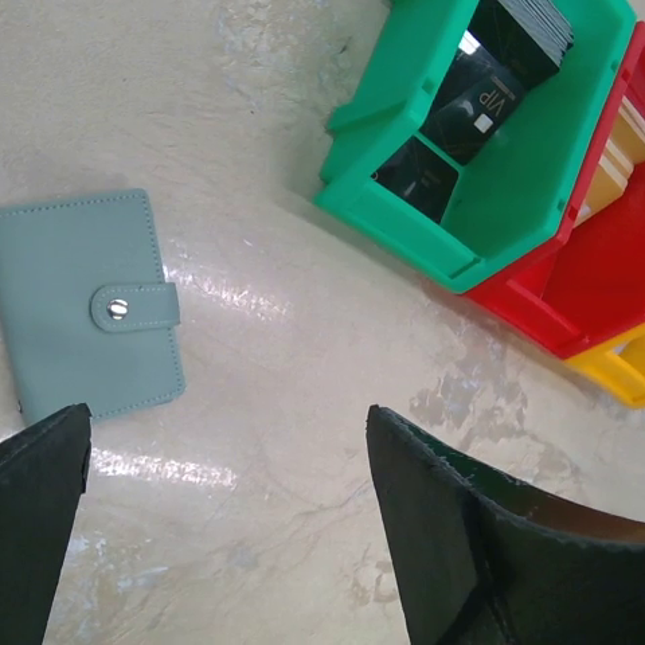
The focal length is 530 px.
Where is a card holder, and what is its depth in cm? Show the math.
Position in the image: (88, 305)
Opposite edges: (64, 200), (113, 415)
Size in the image = sqrt((113 - 64)^2 + (415 - 200)^2) = 221 px
Actual size ≈ 10.2 cm
Distance from the camera = focal length * actual size / size in the image = 530 * 10.2 / 221 = 24.5 cm
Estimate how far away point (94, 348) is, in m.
0.244
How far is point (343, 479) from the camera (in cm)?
34.4
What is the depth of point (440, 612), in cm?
9.1
